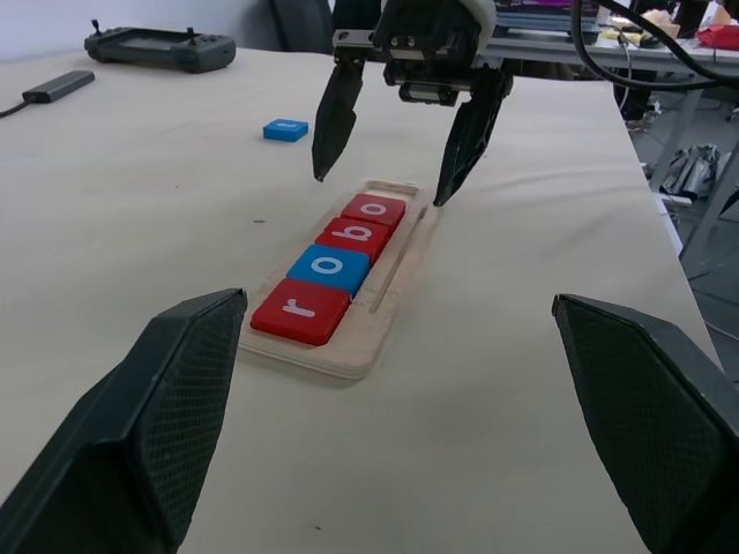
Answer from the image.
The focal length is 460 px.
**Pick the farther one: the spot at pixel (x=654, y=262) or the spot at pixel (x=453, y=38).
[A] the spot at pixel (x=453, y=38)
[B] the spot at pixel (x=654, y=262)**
B

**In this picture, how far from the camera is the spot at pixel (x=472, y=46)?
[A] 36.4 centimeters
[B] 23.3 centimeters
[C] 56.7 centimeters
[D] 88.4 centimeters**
B

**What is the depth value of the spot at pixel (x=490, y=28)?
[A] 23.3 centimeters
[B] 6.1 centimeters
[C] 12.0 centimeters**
A

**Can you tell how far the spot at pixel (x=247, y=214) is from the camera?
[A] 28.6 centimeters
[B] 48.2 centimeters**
A

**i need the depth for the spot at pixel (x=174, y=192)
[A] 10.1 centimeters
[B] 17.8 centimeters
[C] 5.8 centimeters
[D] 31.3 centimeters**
D

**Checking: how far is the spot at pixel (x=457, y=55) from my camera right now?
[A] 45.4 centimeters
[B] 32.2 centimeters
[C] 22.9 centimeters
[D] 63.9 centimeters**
C

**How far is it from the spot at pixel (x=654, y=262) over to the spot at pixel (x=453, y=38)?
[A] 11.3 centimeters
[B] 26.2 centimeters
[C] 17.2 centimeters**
C

